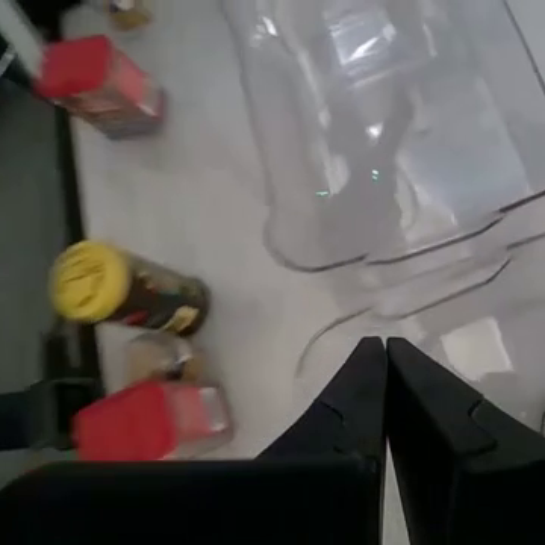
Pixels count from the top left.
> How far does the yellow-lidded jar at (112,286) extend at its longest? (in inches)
4.4
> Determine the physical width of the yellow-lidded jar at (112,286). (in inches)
1.7
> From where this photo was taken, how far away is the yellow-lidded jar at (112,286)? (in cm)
29.2
